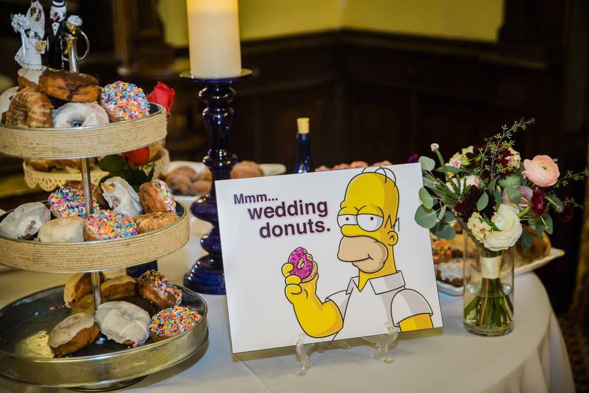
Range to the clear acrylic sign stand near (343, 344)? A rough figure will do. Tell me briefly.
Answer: That's 1.7 metres.
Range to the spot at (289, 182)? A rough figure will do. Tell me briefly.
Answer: That's 1.7 metres.
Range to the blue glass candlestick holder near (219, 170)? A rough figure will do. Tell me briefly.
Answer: That's 1.9 metres.
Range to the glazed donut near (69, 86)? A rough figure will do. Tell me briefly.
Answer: That's 1.5 metres.
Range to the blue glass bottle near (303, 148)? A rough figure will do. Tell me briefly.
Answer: That's 2.0 metres.
